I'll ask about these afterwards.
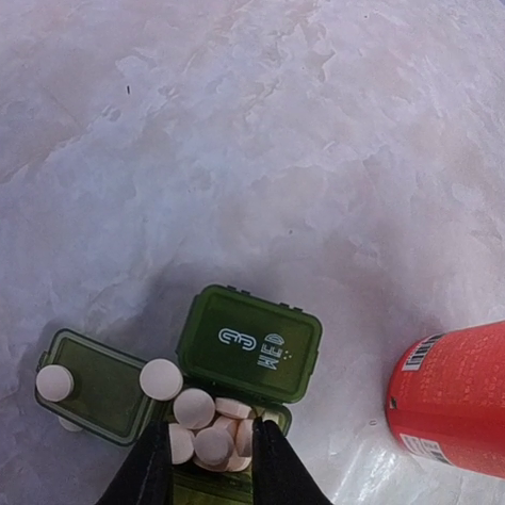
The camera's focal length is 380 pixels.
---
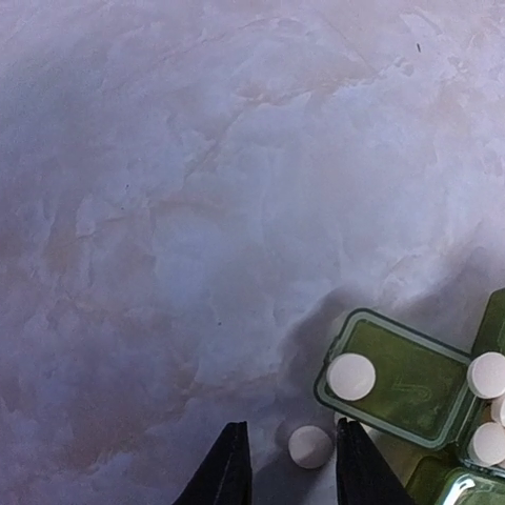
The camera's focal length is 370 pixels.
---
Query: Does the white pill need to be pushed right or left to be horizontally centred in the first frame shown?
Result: right
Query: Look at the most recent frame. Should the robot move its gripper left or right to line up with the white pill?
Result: right
